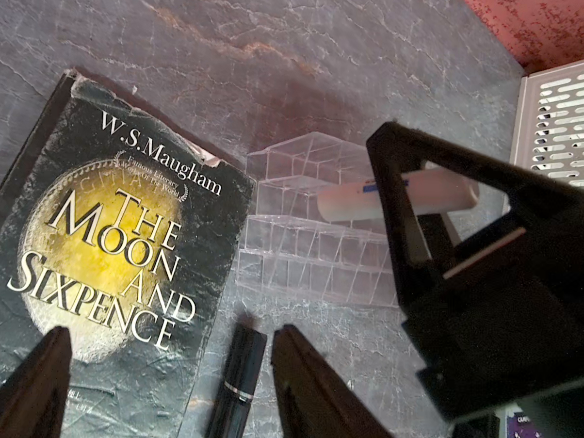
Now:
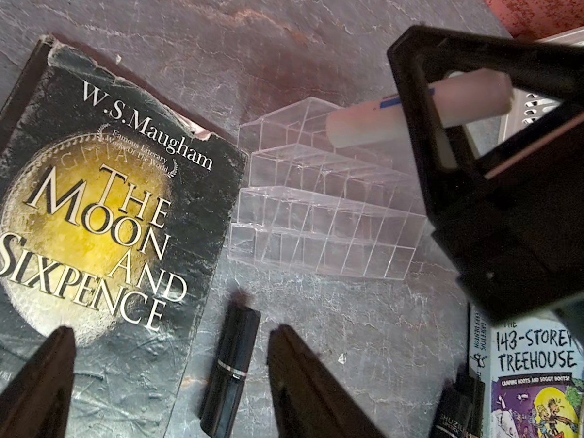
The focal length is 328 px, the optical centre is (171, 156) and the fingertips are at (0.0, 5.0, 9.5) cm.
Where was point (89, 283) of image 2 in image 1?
[102, 301]
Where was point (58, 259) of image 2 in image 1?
[75, 278]
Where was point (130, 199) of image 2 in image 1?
[143, 222]
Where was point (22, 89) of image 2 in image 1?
[47, 118]
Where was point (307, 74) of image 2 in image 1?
[314, 103]
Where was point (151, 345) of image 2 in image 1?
[160, 364]
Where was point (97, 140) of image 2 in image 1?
[114, 166]
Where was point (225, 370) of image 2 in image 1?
[232, 391]
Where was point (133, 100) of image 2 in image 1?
[148, 129]
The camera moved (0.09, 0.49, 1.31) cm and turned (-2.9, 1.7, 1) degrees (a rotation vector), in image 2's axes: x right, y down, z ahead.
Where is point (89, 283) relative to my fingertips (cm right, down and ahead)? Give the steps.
Match in image 1: (102, 301)
Lens distortion: small
With the camera's turn undone = (102, 301) rotated by (2.9, -1.7, -1) degrees = (96, 284)
Disparity in x = 96 - 89 = 7 px, too small to triangulate
Depth by eye ≈ 17.9 cm
Right of the camera ≈ -4.5 cm
Down from the camera ≈ 6.5 cm
Offset = (right, down, depth) - fingertips = (-4.5, 6.5, 17.9) - (0.0, 5.0, 9.5) = (-4.5, 1.5, 8.4) cm
Would the fingertips close on that exact spot? no
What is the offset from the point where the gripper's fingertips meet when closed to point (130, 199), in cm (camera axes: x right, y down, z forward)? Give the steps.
Match in image 1: (143, 222)
Lens distortion: small
With the camera's turn undone = (143, 222) rotated by (2.9, -1.7, -1) degrees = (134, 206)
Disparity in y = 206 - 199 = 7 px, too small to triangulate
Depth by eye ≈ 19.3 cm
Right of the camera = (x - centre x) * depth / focal length = (130 - 171) * 19.3 / 328 = -2.4 cm
Down from the camera = (y - centre y) * depth / focal length = (199 - 156) * 19.3 / 328 = 2.5 cm
Offset = (right, down, depth) - fingertips = (-2.4, 2.5, 19.3) - (0.0, 5.0, 9.5) = (-2.4, -2.5, 9.8) cm
Would the fingertips close on that exact spot? no
